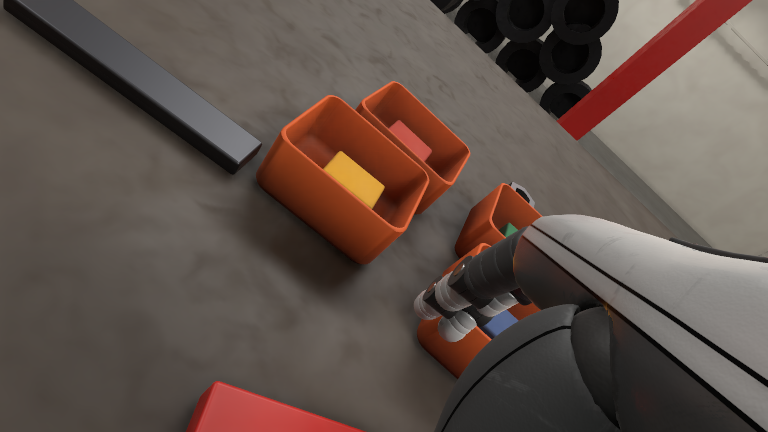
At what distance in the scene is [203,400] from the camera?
0.16 m

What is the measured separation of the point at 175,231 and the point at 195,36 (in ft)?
0.58

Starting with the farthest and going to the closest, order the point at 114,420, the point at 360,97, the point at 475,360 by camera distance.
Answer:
the point at 360,97 > the point at 114,420 > the point at 475,360

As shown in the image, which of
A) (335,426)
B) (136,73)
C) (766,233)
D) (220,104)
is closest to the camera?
(335,426)

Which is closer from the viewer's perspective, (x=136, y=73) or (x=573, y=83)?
(x=136, y=73)

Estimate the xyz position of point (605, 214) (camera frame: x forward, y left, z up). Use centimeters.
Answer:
(62.6, -32.9, 0.2)

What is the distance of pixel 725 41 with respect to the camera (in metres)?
4.36

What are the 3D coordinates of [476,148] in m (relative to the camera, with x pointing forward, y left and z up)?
(0.493, -0.108, 0.079)

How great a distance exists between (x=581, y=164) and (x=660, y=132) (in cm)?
527.2

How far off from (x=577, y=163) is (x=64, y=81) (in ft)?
2.23

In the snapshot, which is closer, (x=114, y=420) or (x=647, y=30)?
(x=114, y=420)

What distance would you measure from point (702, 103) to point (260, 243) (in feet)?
19.29

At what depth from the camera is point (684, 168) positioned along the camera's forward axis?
16.647ft

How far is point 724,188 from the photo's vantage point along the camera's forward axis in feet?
16.46

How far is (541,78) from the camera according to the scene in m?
4.37

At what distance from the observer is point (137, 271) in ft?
0.63

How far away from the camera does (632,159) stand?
5243 mm

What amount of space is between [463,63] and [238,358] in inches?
22.91

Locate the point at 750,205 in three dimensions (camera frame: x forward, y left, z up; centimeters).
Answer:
(500.1, -435.4, 12.5)

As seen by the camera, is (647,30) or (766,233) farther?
(766,233)

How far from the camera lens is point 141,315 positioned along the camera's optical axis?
0.18m

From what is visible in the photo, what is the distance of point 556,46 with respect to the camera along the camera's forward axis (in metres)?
4.25

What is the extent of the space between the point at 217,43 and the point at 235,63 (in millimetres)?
22
